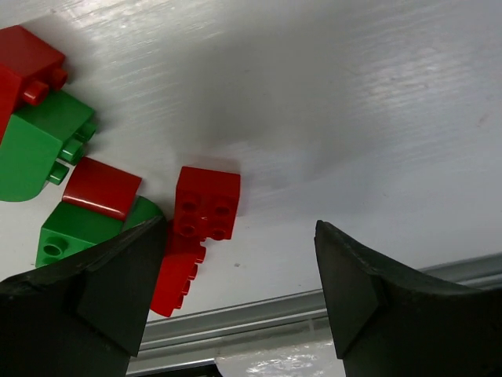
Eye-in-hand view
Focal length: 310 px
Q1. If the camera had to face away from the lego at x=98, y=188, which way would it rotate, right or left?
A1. right

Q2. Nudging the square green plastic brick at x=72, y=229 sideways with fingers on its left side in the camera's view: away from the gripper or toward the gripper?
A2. toward the gripper

